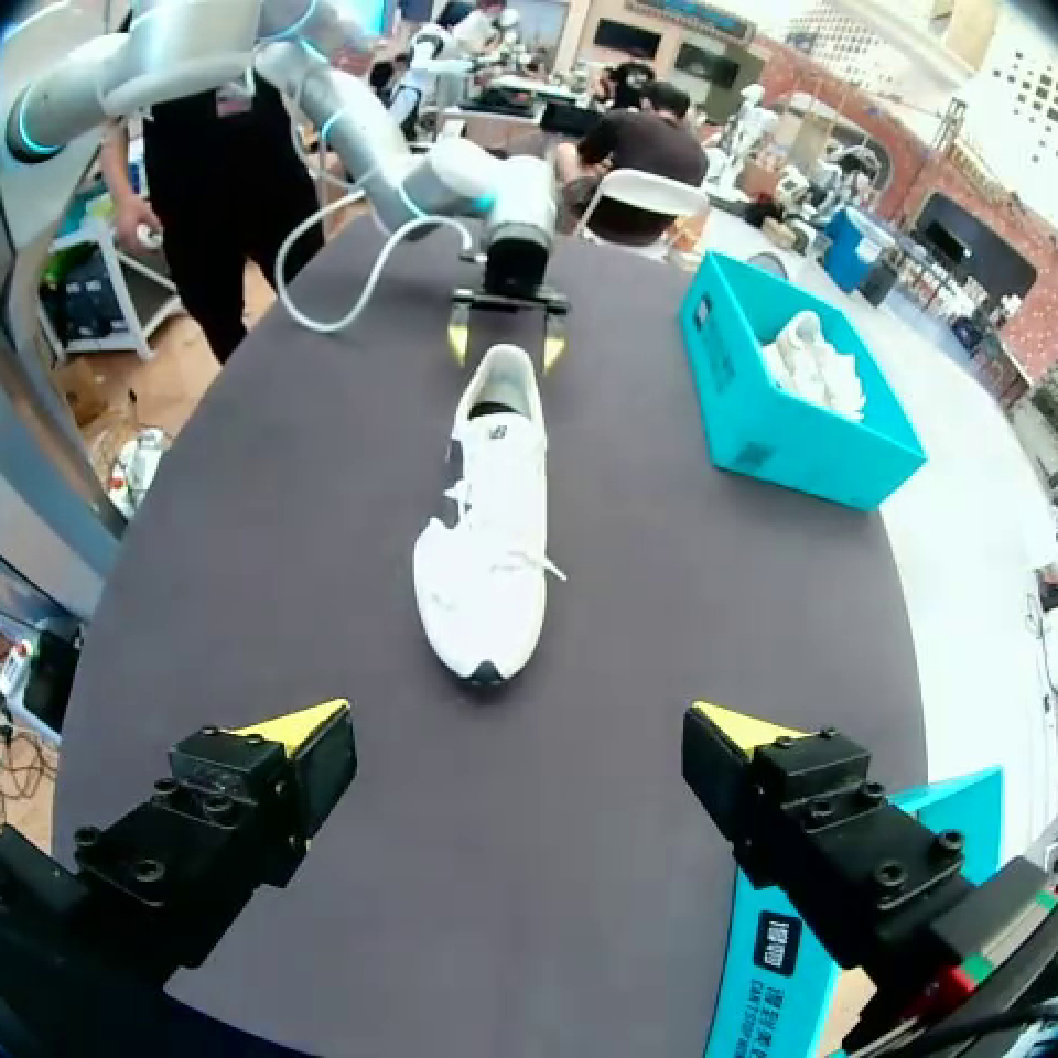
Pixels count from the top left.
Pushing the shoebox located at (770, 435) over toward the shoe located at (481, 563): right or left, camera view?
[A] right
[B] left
B

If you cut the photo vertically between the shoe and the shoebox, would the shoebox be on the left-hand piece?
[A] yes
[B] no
B

